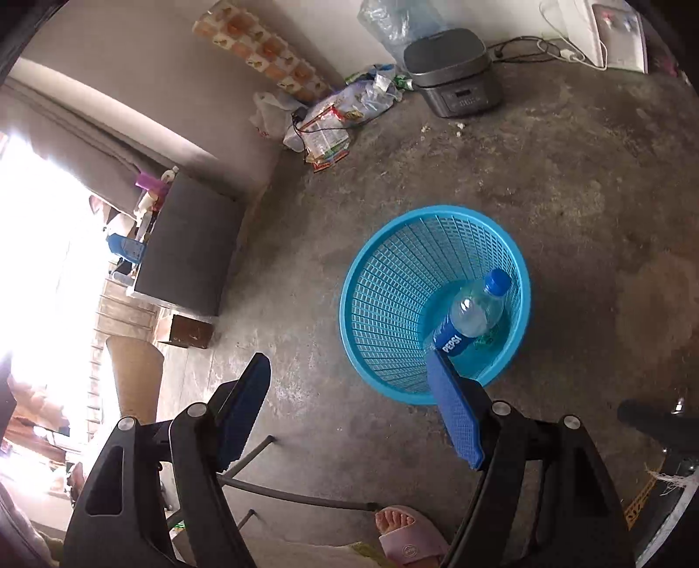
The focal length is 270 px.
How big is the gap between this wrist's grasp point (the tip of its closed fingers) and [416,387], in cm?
22.1

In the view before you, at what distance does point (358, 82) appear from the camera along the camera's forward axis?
2.790 ft

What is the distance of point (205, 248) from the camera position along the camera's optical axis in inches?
41.76

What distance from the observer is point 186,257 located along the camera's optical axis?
99.0 cm

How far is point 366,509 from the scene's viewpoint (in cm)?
44.9

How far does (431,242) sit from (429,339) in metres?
0.176

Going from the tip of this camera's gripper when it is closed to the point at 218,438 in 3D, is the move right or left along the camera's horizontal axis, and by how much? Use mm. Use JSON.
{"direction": "left", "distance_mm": 38}

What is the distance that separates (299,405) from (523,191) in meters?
0.745

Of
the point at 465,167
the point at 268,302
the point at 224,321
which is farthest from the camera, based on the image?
the point at 224,321

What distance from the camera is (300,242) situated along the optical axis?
857mm

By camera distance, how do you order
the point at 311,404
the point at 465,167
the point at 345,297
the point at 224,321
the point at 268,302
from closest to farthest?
1. the point at 345,297
2. the point at 465,167
3. the point at 311,404
4. the point at 268,302
5. the point at 224,321

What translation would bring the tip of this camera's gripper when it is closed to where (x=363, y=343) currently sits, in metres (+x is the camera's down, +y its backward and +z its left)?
(0.039, -0.240, -0.022)

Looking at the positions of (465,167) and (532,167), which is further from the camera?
(465,167)

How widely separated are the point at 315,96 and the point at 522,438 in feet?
4.501

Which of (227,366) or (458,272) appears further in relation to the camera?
(227,366)

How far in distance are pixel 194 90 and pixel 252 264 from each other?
2.863 ft

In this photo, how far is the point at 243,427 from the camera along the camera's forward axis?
0.252 ft

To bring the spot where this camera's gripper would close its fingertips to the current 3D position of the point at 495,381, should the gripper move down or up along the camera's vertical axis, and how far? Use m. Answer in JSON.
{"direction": "down", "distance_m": 0.125}

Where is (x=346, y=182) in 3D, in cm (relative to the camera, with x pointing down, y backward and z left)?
(-33.8, -81.3, 0.0)

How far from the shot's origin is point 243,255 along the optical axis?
43.10 inches

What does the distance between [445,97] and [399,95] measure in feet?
1.070

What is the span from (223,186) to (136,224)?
62.0cm

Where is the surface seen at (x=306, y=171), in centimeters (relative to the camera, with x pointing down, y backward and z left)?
(-46.9, -99.2, 16.0)

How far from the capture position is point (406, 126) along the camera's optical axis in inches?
28.69

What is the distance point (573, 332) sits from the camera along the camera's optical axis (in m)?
0.333

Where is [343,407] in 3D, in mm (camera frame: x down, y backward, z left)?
(273, -576, 8)
